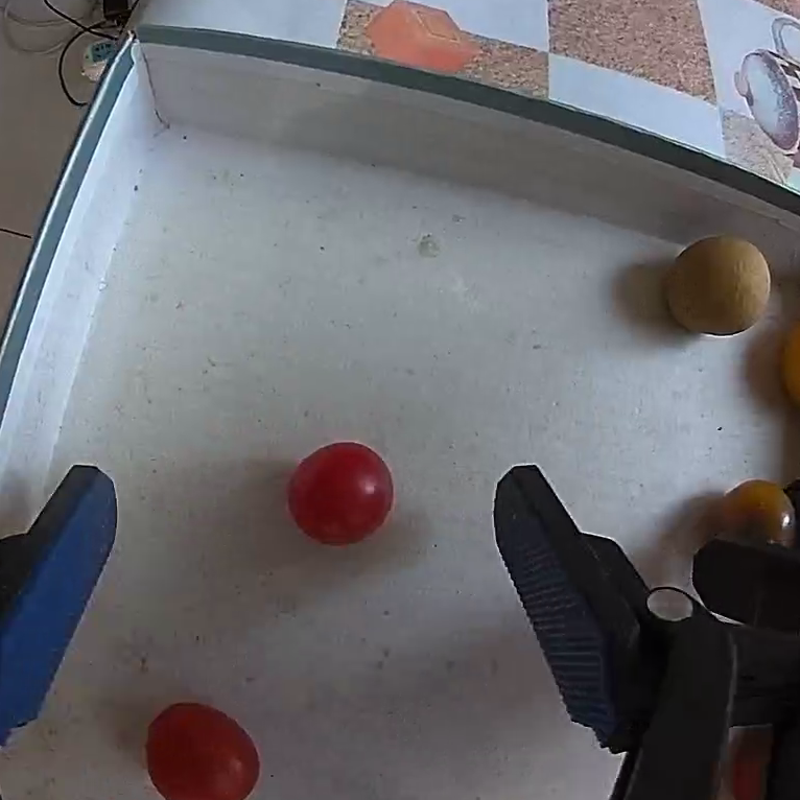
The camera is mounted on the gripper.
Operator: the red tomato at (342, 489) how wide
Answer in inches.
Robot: approximately 0.8 inches
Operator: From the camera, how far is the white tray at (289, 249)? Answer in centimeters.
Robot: approximately 15.0 centimeters
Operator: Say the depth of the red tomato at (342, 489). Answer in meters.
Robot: approximately 0.117 meters
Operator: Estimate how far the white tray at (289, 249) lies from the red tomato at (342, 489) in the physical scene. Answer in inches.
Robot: approximately 2.3 inches
